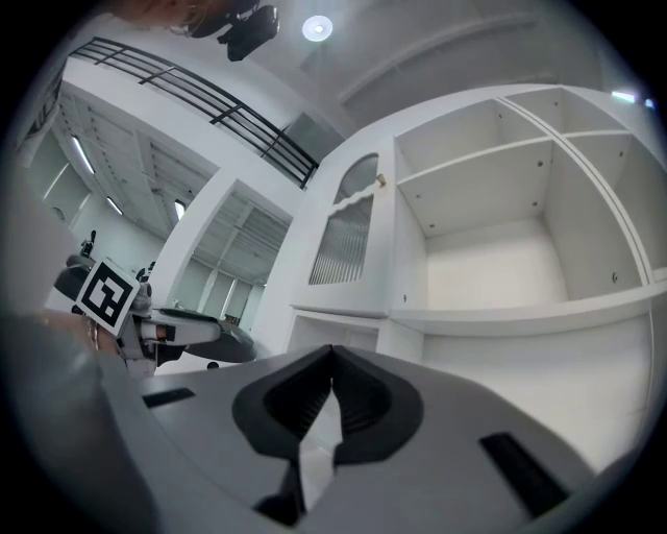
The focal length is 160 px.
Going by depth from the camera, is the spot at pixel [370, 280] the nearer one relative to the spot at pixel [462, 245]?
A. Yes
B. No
A. Yes
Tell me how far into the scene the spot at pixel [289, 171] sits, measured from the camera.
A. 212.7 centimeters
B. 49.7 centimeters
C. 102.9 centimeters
A. 212.7 centimeters
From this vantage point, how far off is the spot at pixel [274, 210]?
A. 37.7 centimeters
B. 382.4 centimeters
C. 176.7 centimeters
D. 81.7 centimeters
C. 176.7 centimeters
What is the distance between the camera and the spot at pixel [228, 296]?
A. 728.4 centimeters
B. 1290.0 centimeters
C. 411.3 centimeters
C. 411.3 centimeters
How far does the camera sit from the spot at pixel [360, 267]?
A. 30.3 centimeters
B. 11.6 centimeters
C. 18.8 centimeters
A. 30.3 centimeters
